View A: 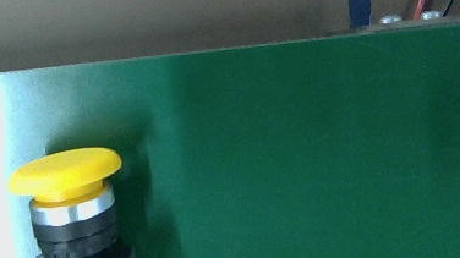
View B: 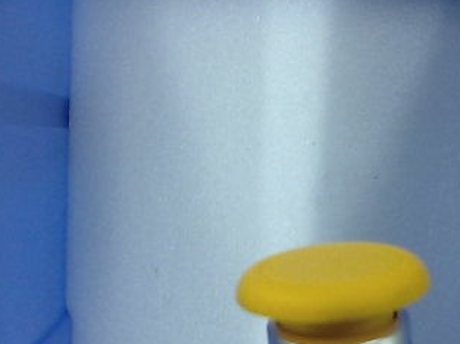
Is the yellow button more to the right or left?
right
